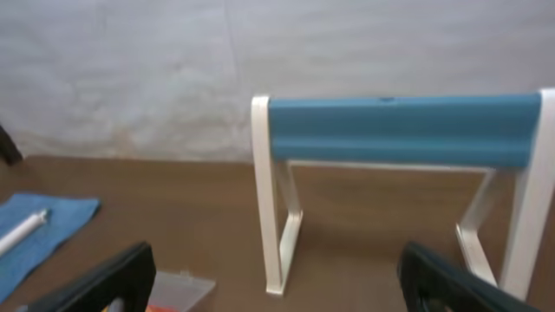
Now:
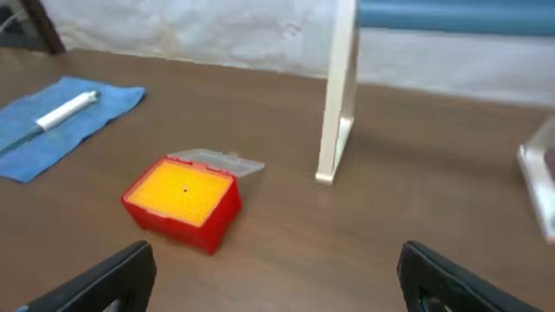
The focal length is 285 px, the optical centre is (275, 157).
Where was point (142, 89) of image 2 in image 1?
[96, 201]
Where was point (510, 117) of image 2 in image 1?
[446, 188]
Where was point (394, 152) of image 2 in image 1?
[343, 245]
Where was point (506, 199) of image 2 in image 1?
hidden
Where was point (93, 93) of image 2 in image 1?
[42, 213]
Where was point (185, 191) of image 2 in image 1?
out of view
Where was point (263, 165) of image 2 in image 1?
[213, 283]
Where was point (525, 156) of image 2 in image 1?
[461, 235]
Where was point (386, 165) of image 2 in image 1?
[336, 262]
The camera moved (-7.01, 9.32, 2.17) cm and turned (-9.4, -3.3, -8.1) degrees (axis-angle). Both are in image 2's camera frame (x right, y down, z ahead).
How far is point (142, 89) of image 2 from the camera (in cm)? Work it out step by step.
Match in image 1: (96, 201)
Lens distortion: small
Without the rotation = (96, 201) rotated by (9.4, 3.3, 8.1) degrees = (118, 130)
Disparity in y = 130 - 89 = 41 px
Pixels from centre = 130 - 157 = -27 px
Depth = (focal length * move down - pixels from centre * move ahead) / disparity = (285 * 9.32 - (-27) * 2.17) / 41 = (2656.2 - (-58.59)) / 41 = 2714.79 / 41 = 66.2 cm
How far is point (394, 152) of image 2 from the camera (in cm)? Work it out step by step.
Match in image 1: (343, 245)
Lens distortion: small
Without the rotation = (343, 245) rotated by (9.4, 3.3, 8.1) degrees = (348, 206)
Disparity in y = 206 - 152 = 54 px
Pixels from centre = 206 - 157 = 49 px
Depth = (focal length * move down - pixels from centre * move ahead) / disparity = (285 * 9.32 - 49 * 2.17) / 54 = (2656.2 - 106.33) / 54 = 2549.87 / 54 = 47.2 cm
